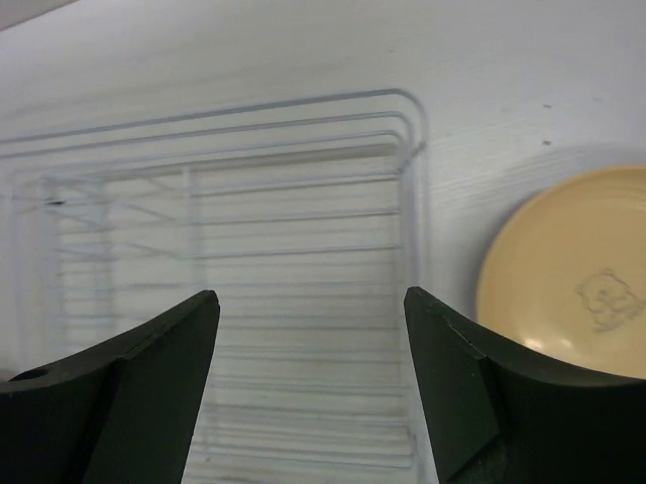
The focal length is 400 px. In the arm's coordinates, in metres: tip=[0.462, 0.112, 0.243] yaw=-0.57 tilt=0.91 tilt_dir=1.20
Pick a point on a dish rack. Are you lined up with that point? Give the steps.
Dish rack: pixel (286, 206)
Where the gripper would land if lowered straight down: (380, 269)
Offset right in the image ≈ -0.085 m
Offset up in the image ≈ 0.058 m
Image right, in the arm's axes = (cos(yaw), sin(yaw)) = (cos(-0.57), sin(-0.57)) = (0.842, -0.540)
Image up, in the arm's axes = (-sin(yaw), cos(yaw)) = (0.540, 0.842)
Move = offset right × image right + offset up × image up = -0.085 × (0.842, -0.540) + 0.058 × (0.540, 0.842) = (-0.040, 0.095) m
New position = tip + move = (0.462, 0.112) + (-0.040, 0.095) = (0.422, 0.207) m
Length of the move = √((-0.040)² + 0.095²) = 0.103 m
Lined up (within 0.02 m)? 0.103 ≥ 0.02, so no
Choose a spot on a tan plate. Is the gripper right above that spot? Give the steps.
Tan plate: pixel (561, 286)
Where the gripper would land if lowered straight down: (380, 269)
Offset right in the image ≈ 0.143 m
Offset up in the image ≈ -0.013 m
Image right, in the arm's axes = (cos(yaw), sin(yaw)) = (cos(-0.57), sin(-0.57)) = (0.842, -0.540)
Image up, in the arm's axes = (-sin(yaw), cos(yaw)) = (0.540, 0.842)
Move = offset right × image right + offset up × image up = 0.143 × (0.842, -0.540) + (-0.013) × (0.540, 0.842) = (0.113, -0.088) m
New position = tip + move = (0.462, 0.112) + (0.113, -0.088) = (0.575, 0.024) m
Length of the move = √(0.113² + (-0.088)²) = 0.143 m
Lined up (within 0.02 m)? 0.143 ≥ 0.02, so no
